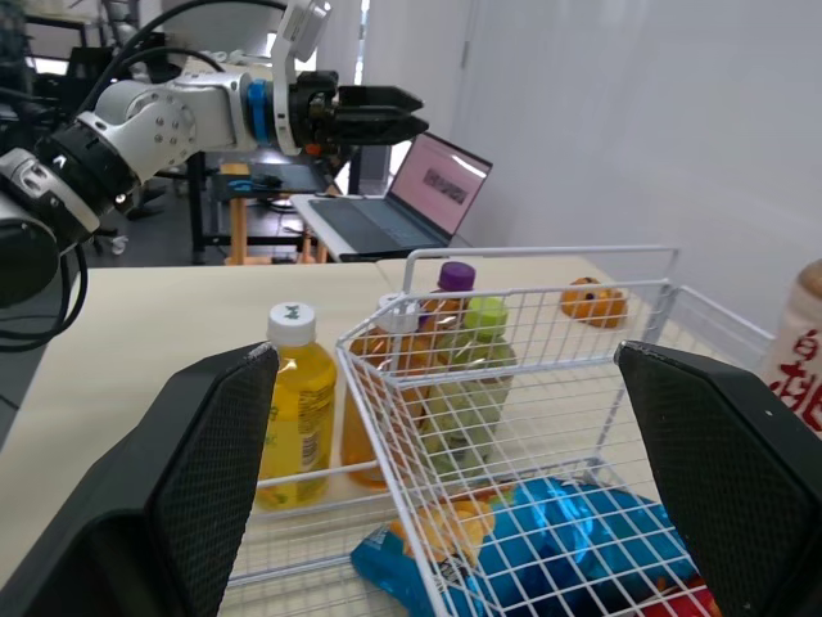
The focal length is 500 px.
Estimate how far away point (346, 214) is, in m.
1.213
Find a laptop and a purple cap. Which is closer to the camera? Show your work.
Laptop: pixel (438, 183), depth ≈ 117.2 cm
Purple cap: pixel (457, 277), depth ≈ 38.8 cm
Compare the depths: 38.8 < 117.2
Closer to the camera: purple cap
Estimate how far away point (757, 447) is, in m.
0.064
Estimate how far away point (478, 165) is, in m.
1.089
